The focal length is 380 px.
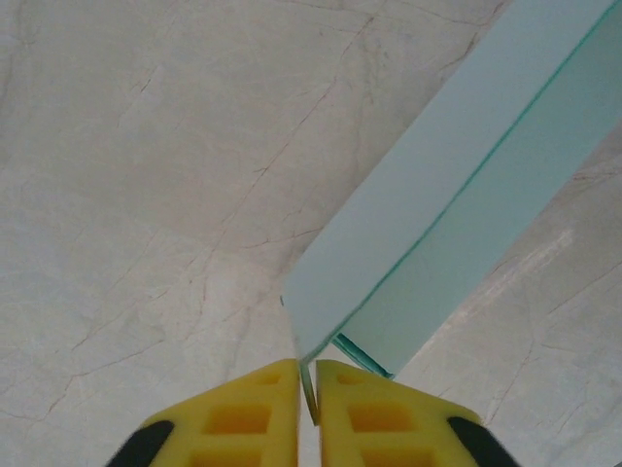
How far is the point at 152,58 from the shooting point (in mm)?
206

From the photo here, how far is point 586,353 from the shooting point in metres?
0.210

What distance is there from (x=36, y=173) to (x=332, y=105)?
171 millimetres

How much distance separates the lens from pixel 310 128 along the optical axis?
20.6 cm

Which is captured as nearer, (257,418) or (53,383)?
(257,418)

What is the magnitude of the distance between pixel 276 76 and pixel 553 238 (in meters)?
0.174

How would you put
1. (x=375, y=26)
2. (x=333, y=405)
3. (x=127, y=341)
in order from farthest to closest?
(x=127, y=341) → (x=375, y=26) → (x=333, y=405)

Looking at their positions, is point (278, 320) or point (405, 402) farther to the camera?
point (278, 320)

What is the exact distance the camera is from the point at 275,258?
213mm

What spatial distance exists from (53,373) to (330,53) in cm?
24.3

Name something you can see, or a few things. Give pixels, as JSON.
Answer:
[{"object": "box", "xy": [437, 196]}]

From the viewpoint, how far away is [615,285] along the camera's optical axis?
0.206m

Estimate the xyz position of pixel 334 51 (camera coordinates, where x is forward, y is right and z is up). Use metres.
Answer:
(0.202, 0.016, 0.098)

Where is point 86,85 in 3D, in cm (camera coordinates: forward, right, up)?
(20.9, -12.1, 8.3)

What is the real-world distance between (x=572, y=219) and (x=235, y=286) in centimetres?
18.8

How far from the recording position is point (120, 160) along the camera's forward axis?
0.212 metres

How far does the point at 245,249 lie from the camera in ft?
0.699

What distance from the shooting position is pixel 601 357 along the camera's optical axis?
0.210 metres
